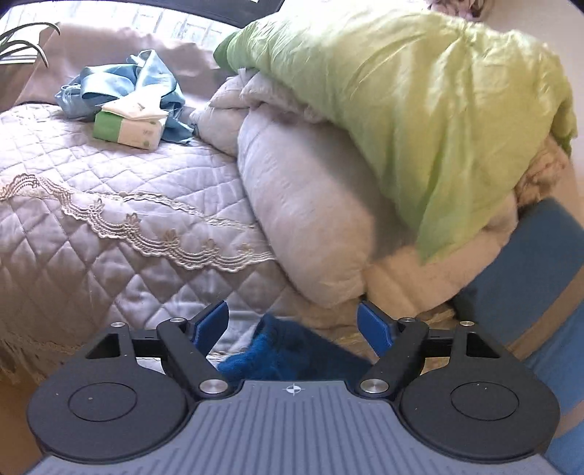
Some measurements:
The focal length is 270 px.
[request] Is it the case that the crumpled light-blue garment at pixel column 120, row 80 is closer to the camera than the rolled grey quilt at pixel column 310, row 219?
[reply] no
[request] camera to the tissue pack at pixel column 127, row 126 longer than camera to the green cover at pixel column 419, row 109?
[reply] yes
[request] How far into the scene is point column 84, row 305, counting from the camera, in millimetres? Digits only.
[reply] 179
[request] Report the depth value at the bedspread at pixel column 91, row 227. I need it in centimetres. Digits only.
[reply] 20.7
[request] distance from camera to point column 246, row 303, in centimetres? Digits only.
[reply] 26.3
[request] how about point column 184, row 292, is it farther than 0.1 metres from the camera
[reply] yes
